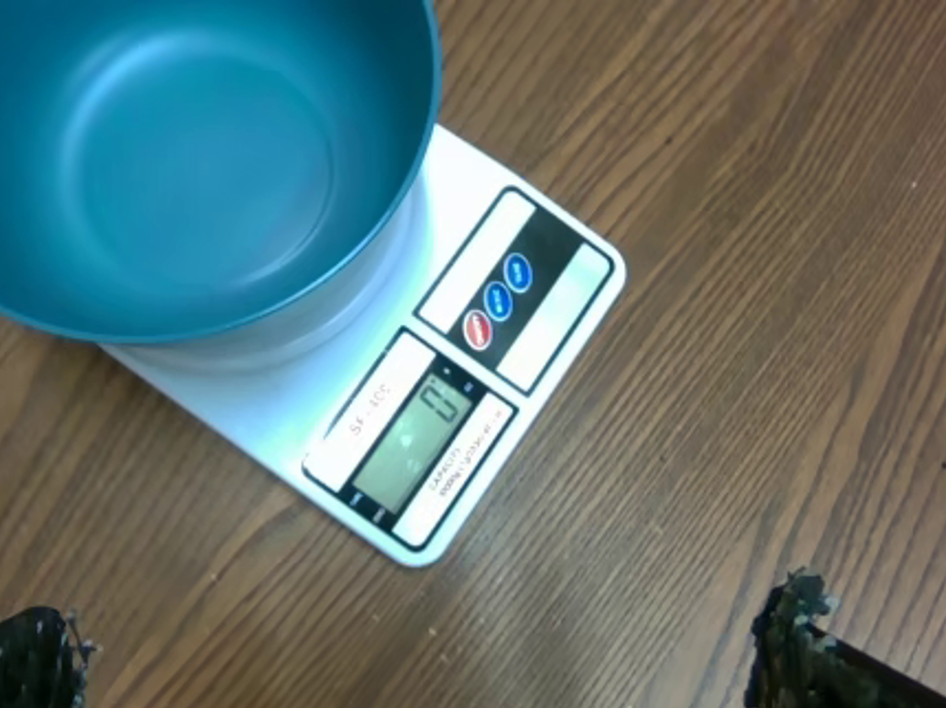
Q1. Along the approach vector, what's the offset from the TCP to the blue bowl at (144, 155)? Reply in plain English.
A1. About 20.9 cm, forward only.

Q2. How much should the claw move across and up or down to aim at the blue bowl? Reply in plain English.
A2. Adjust 10.4 cm to the left and 3.7 cm up.

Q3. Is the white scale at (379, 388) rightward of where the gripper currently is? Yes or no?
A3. No

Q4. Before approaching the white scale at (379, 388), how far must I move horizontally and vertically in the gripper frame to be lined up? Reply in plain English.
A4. The sideways and vertical offset from the gripper's axis to the white scale at (379, 388) is 1.6 cm to the left and 4.4 cm down.

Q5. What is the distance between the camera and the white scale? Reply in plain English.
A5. Around 27.1 cm.

